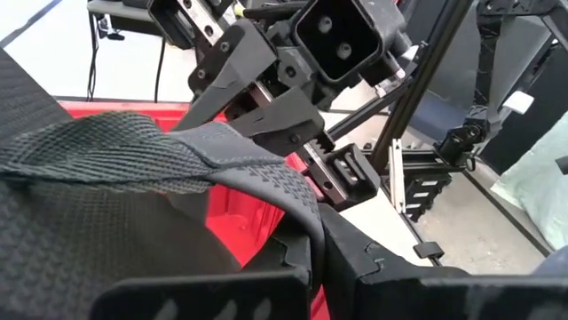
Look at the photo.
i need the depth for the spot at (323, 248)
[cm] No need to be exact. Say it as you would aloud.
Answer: Eight centimetres
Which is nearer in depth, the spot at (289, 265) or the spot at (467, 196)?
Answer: The spot at (289, 265)
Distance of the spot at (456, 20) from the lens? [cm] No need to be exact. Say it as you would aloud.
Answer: Forty-four centimetres
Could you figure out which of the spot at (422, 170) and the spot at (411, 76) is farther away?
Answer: The spot at (422, 170)
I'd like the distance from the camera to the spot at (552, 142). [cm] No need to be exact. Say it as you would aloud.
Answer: One hundred ninety-one centimetres
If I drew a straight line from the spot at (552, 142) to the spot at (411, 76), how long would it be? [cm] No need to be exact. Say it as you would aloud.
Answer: Two hundred ten centimetres
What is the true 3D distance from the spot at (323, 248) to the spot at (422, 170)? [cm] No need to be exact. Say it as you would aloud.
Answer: Seventy centimetres
